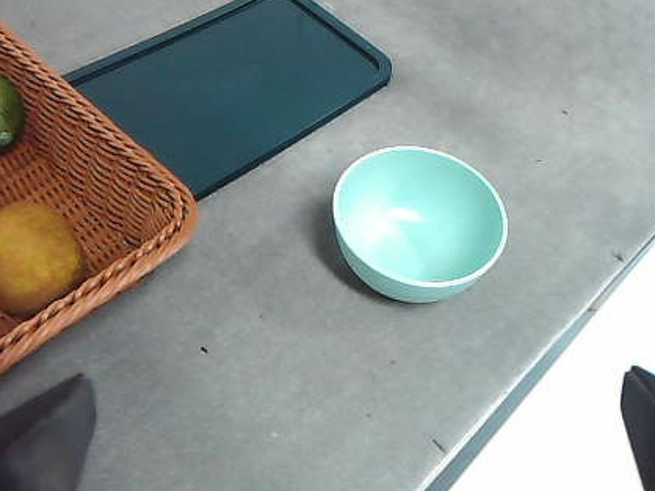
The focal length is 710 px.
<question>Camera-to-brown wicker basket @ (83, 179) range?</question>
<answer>49.8 cm</answer>
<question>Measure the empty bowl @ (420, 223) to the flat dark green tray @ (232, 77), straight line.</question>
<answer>21.4 cm</answer>
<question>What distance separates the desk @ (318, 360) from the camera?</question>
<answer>46.3 cm</answer>
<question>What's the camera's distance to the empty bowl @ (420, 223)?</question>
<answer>52.8 cm</answer>
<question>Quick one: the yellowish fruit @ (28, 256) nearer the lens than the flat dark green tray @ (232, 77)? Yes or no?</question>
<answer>yes</answer>
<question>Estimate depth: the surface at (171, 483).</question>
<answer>40.8 cm</answer>
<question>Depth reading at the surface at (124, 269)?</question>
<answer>41.3 cm</answer>
